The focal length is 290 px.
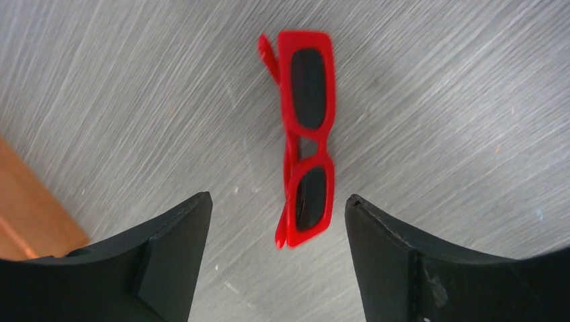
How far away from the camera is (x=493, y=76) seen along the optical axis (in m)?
0.173

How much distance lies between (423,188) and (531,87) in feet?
0.280

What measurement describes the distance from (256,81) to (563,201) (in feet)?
0.714

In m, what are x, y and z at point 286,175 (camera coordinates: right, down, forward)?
(0.003, 0.008, 0.211)

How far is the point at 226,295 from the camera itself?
28.4 centimetres

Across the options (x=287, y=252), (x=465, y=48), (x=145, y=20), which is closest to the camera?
(x=465, y=48)

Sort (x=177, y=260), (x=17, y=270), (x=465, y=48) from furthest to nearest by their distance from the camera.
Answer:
1. (x=465, y=48)
2. (x=177, y=260)
3. (x=17, y=270)

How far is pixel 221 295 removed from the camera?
0.286 meters

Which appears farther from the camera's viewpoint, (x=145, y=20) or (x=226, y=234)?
(x=226, y=234)

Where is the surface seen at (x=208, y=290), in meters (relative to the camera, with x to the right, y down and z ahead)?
(-0.072, 0.126, 0.288)

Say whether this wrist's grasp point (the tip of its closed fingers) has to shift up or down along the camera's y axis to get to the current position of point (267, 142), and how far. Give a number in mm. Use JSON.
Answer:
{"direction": "up", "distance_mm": 35}

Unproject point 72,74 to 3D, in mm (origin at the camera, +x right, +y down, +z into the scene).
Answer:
(-178, -76, 244)

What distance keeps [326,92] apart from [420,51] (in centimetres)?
6.2

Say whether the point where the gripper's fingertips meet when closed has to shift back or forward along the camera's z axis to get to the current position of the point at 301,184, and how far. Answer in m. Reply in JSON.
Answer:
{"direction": "forward", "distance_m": 0.045}

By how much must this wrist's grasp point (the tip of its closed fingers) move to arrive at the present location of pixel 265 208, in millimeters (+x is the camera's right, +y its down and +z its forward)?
(-10, 19, 92)

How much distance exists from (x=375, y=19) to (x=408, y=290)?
161 millimetres

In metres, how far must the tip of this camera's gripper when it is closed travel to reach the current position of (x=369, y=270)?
0.058

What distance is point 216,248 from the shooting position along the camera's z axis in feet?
0.880

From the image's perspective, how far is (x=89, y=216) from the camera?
0.968 feet

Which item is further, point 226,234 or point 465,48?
point 226,234

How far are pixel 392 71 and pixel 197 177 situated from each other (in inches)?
6.72

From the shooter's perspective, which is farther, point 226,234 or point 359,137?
point 226,234

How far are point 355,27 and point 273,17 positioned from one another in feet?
0.175

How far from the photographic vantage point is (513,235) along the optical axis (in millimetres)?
200

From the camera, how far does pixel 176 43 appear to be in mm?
213

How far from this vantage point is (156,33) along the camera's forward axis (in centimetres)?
21.4

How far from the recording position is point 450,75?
178mm
